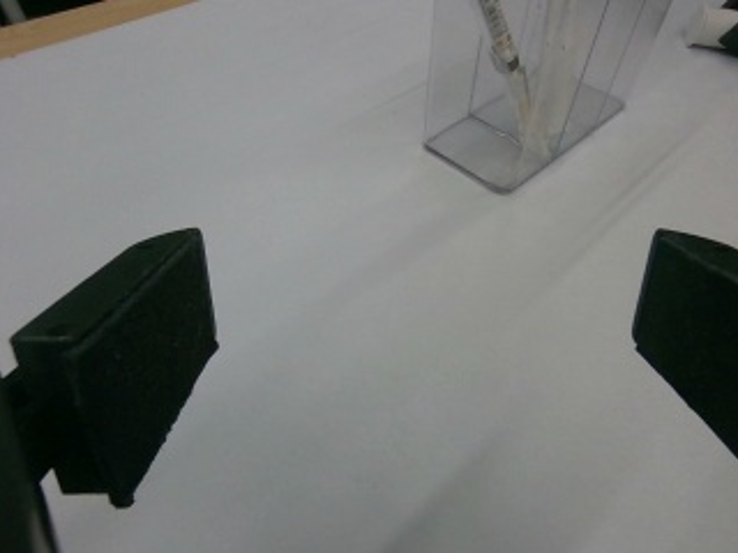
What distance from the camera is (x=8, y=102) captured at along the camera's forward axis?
1.011ft

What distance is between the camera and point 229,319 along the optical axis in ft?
0.67

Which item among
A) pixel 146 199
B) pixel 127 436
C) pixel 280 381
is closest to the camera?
pixel 127 436

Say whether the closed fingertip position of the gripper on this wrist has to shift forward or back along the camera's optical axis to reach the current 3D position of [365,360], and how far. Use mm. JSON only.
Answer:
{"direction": "forward", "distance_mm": 80}

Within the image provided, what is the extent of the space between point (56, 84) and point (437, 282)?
279 millimetres

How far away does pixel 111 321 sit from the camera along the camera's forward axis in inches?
2.63

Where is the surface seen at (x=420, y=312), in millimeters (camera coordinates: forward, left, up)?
(205, -21, -15)

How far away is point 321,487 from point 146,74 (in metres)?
0.29

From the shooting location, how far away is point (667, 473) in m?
0.16

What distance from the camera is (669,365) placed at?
0.09 metres

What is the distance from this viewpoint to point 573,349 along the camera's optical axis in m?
0.19

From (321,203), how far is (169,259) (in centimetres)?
16.9

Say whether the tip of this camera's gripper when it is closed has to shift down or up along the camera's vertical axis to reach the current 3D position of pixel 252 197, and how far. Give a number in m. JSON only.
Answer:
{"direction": "up", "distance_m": 0.042}

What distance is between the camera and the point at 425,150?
27.4 cm

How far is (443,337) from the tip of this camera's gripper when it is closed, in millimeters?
90

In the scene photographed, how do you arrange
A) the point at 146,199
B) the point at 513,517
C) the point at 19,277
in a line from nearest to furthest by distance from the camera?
the point at 513,517
the point at 19,277
the point at 146,199

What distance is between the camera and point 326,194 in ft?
0.83

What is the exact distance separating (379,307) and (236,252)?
7.1 centimetres

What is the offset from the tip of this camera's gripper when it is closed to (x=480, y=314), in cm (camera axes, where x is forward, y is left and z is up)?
(9.3, -3.1, -1.4)

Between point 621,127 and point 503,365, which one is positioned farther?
point 621,127

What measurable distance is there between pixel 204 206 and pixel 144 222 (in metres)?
0.03

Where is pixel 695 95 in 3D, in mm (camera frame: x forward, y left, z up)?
(309, -209, 116)

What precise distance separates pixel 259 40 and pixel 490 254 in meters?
0.24

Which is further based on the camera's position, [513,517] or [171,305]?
[513,517]

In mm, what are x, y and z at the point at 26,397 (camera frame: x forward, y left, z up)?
(64, 42, -15)

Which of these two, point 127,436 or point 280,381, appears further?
point 280,381

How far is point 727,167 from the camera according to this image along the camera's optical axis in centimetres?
26.3
